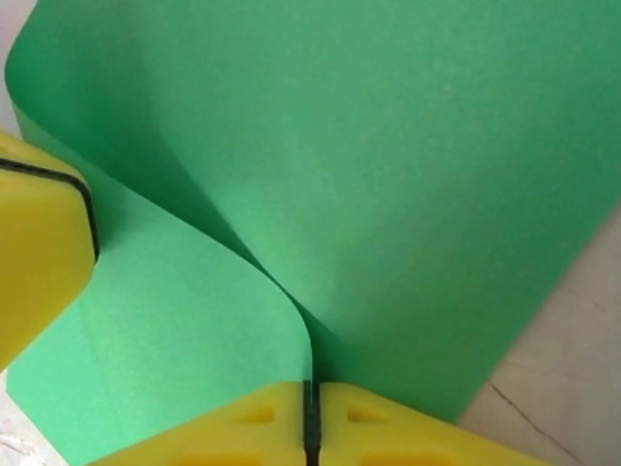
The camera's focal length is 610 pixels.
Question: The paper at (434, 45): more than 12 cm from the lens or not? (yes/no)
Answer: no

Question: Along the viewing direction, how far away is the point at (356, 13)? Give it in cm.
Answer: 7.0 cm

Question: Could you estimate how far the point at (144, 10) is from the camera? Give it in cm.
Answer: 8.8 cm

Question: Which sits further from the lens, the point at (173, 395) or the point at (569, 216)?
Answer: the point at (173, 395)

